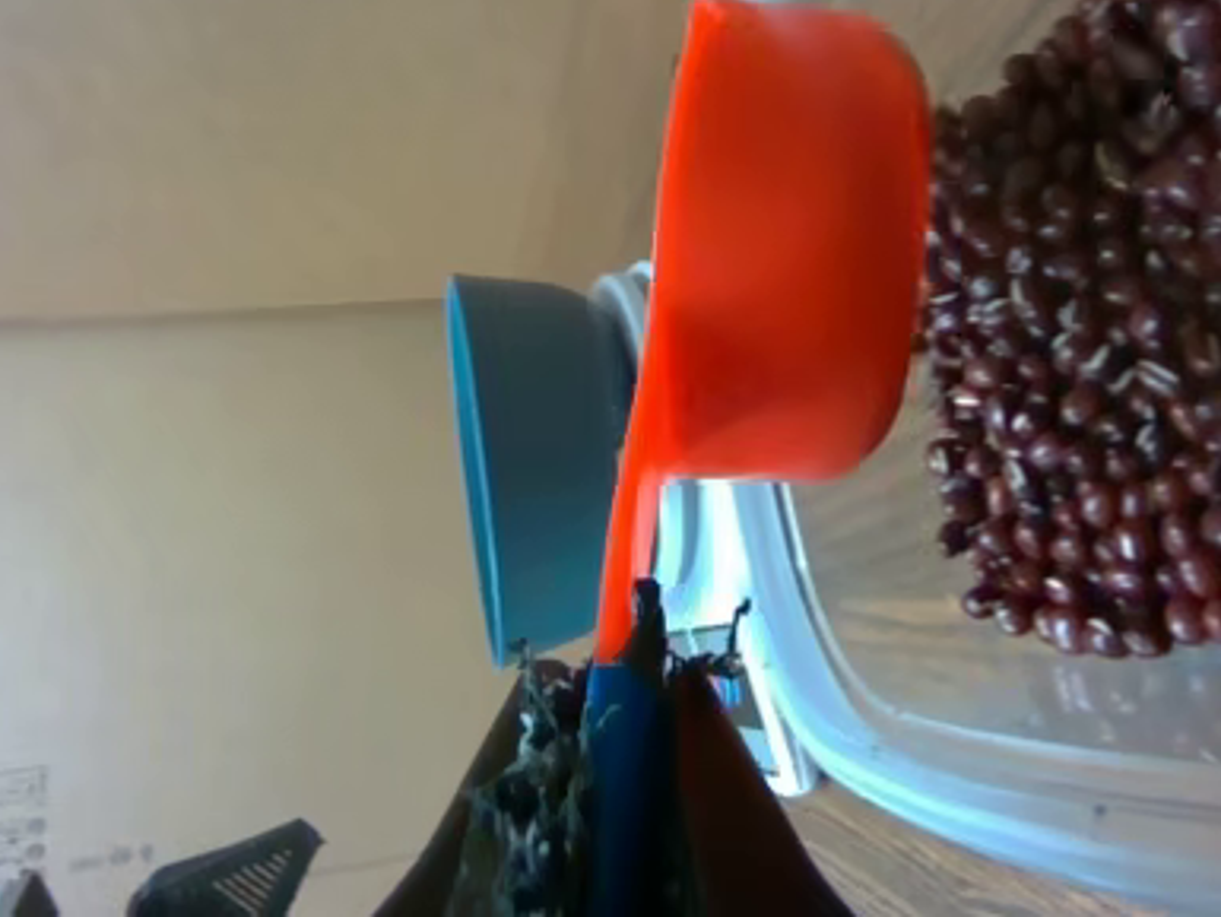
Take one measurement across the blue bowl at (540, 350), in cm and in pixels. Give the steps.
Real size ≈ 13.5 cm
Edge pixels: (532, 284), (571, 635)
Apparent size = √((571 − 532)² + (635 − 284)²) = 353 px
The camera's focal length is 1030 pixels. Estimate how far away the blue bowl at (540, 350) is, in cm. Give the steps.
Depth = focal length × real size ÷ apparent size = 1030 × 13.5 ÷ 353 = 39.4 cm
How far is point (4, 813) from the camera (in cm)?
103.1
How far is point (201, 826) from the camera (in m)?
1.075
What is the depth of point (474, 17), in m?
0.651
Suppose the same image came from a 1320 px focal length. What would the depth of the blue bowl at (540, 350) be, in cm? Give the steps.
Depth = focal length × real size ÷ apparent size = 1320 × 13.5 ÷ 353 = 50.5 cm
